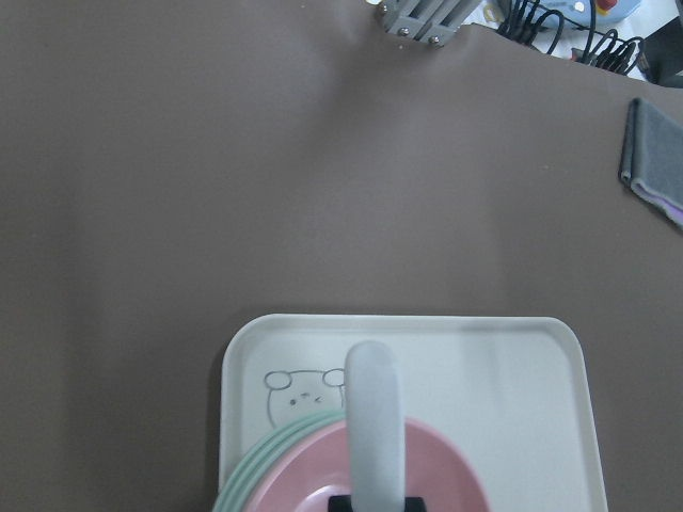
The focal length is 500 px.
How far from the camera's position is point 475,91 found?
47.4cm

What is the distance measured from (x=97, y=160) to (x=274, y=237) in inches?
4.86

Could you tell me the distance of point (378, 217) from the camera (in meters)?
0.39

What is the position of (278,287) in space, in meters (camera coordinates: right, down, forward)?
(-0.044, 0.020, 0.343)

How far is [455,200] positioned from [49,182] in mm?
304

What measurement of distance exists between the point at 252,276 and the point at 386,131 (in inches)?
6.88

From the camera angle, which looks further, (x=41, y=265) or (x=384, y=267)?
(x=384, y=267)

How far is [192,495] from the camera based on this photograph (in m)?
0.29

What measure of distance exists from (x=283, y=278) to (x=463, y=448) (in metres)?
0.18

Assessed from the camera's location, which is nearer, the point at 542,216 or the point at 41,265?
the point at 41,265

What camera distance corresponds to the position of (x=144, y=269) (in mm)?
311

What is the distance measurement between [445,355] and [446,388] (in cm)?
2.5

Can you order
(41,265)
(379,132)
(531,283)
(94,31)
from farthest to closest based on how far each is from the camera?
(531,283) > (379,132) > (94,31) > (41,265)

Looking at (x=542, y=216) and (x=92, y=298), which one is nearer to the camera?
(x=92, y=298)

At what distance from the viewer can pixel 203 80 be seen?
0.36 metres

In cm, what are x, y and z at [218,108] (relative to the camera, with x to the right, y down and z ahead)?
(-9.0, -11.0, 36.0)

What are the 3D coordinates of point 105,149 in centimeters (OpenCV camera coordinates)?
(-15.3, -7.1, 32.0)

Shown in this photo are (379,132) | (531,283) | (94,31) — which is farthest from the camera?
(531,283)

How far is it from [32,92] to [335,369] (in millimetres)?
265

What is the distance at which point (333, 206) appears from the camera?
379 mm

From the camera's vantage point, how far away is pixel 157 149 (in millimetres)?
334

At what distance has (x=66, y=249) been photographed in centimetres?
29.6

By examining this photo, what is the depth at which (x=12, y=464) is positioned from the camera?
0.26 metres
